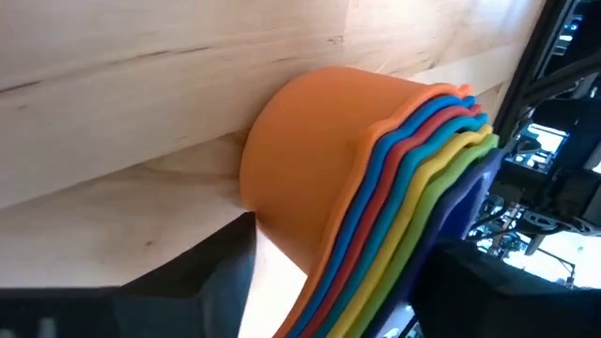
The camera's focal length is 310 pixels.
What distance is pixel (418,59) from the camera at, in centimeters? Approximately 18.5 centimeters.
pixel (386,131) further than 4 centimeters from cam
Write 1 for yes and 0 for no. 1
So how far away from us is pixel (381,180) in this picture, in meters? Approximately 0.071 meters.
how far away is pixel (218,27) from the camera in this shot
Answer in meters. Approximately 0.089 meters.
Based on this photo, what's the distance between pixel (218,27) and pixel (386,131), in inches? Approximately 2.3 inches.
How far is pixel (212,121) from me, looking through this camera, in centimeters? Approximately 10.1 centimeters.
